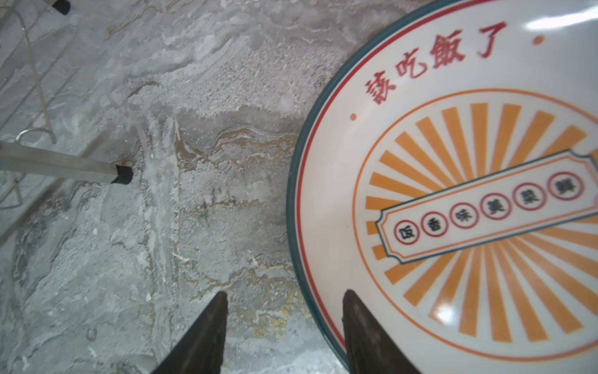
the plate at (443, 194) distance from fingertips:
10.1 cm
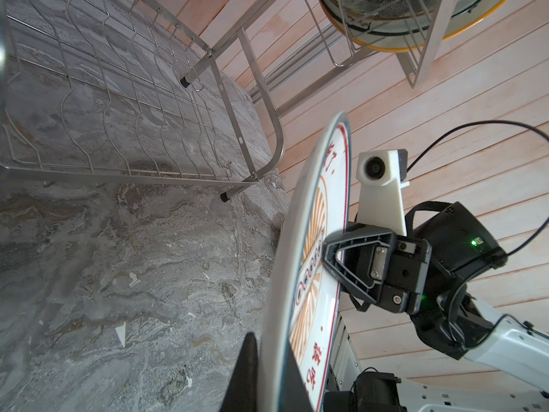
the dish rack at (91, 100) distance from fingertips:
32.1 cm
